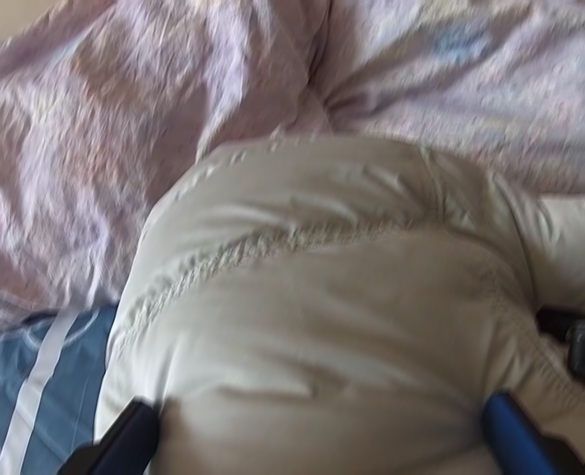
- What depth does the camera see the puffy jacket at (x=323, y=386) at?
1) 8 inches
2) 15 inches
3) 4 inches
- 3) 4 inches
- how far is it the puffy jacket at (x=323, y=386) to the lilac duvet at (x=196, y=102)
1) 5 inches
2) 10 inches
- 2) 10 inches
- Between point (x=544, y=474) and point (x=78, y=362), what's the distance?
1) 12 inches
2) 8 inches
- 1) 12 inches
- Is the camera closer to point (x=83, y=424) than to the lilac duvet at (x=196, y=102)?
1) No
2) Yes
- 2) Yes
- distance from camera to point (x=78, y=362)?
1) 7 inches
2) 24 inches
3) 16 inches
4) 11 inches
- 4) 11 inches
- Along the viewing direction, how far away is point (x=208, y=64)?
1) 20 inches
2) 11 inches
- 2) 11 inches
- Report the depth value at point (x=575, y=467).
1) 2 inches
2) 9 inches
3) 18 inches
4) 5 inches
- 1) 2 inches
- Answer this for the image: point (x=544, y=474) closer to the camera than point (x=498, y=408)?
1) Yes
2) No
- 1) Yes
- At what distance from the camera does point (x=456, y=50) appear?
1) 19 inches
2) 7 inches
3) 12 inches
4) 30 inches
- 3) 12 inches
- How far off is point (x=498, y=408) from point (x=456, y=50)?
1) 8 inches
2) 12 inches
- 2) 12 inches
